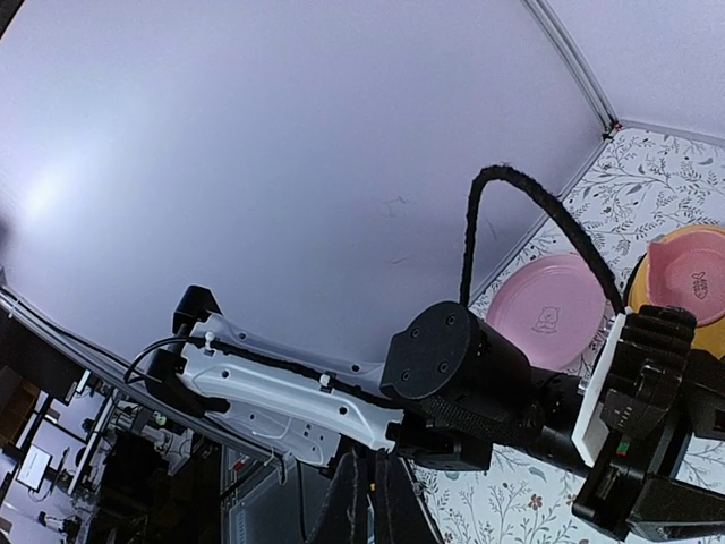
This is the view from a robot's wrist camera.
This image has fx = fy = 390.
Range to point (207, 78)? 486 mm
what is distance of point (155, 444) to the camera 1120 mm
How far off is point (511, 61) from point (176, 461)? 1505 mm
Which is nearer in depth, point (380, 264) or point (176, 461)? Point (380, 264)
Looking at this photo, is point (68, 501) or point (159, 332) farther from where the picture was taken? Point (68, 501)
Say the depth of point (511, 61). 581 mm
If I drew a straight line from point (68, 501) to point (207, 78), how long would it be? 3292 mm
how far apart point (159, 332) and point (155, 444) 790 mm
